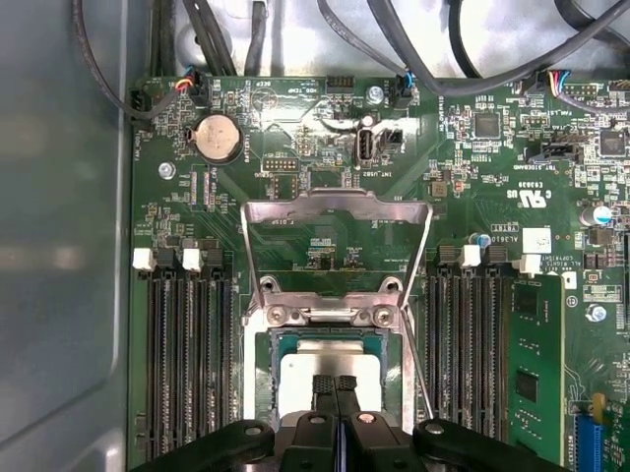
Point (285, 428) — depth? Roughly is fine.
roughly 11 cm
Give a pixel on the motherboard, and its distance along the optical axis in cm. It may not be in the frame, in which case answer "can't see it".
(296, 147), 18 cm
